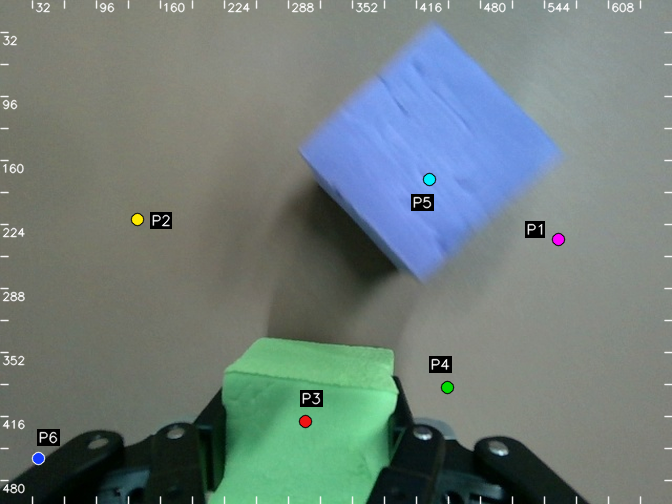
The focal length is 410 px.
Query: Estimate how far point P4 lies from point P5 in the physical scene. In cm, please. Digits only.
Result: 10.8
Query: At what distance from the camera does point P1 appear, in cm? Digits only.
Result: 18.6
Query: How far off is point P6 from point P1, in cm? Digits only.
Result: 27.6
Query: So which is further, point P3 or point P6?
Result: point P6
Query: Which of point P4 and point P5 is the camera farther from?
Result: point P4
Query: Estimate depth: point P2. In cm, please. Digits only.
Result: 19.9
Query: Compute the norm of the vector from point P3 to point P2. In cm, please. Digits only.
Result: 13.3
